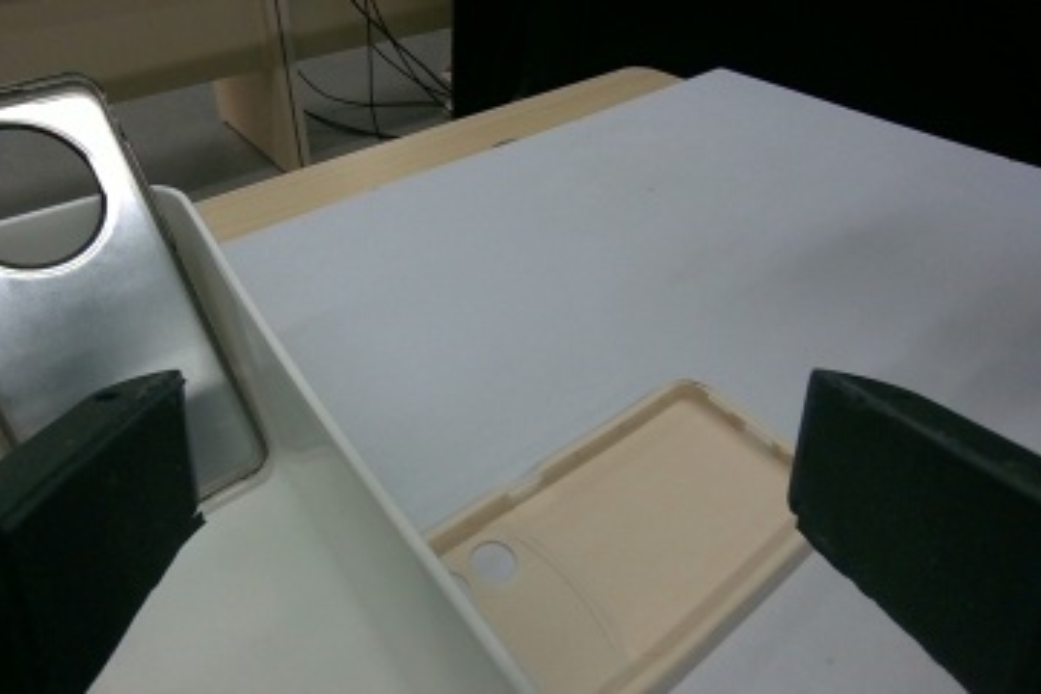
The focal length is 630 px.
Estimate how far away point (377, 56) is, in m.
2.44
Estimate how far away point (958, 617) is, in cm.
6.8
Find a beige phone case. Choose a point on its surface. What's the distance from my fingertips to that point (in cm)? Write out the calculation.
Where the fingertips would meet: at (495, 389), depth ≈ 11.4 cm
Beige phone case: at (617, 536), depth ≈ 23.9 cm
Forward = object depth − fingertip depth = 23.9 − 11.4 = 12.5 cm
Right of the fingertips ≈ 5.7 cm
Down from the fingertips ≈ 6.4 cm
Straight-line distance = √(forward² + right² + down²) = √(12.5² + 5.7² + 6.4²) = 15.2 cm
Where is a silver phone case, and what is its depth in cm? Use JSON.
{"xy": [62, 261], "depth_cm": 22.5}
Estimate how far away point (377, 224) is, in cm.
40.6
